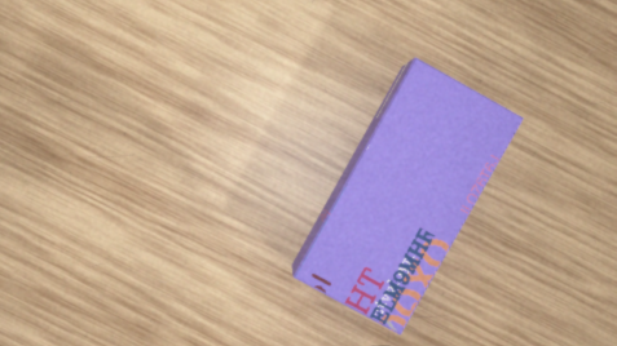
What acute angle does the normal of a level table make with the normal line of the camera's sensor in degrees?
4
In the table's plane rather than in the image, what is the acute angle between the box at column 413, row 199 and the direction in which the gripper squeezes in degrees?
61
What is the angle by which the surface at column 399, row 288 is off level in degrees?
0
